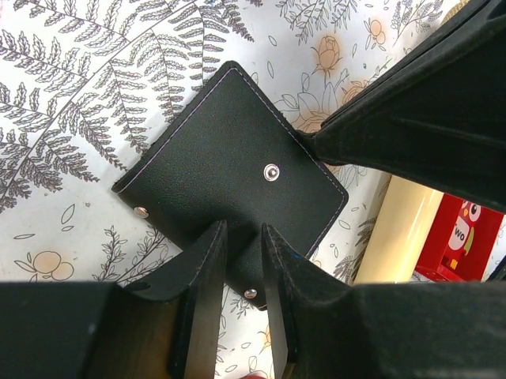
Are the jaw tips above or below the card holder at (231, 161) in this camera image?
Below.
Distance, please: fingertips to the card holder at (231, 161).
3.3 centimetres.
